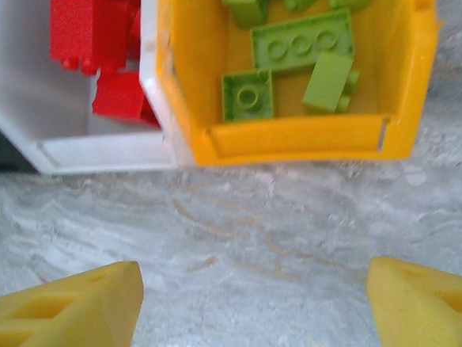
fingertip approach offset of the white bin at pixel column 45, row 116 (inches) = 5.2
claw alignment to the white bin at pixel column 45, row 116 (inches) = left by 5.5, up by 0.3
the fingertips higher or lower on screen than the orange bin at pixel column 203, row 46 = lower
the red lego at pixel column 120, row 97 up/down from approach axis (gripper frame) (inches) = up by 0.8
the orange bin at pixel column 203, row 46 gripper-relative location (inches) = left by 1.1, up by 2.1, forward by 4.6
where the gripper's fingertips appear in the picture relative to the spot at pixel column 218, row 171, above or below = below
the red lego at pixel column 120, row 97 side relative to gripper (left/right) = left
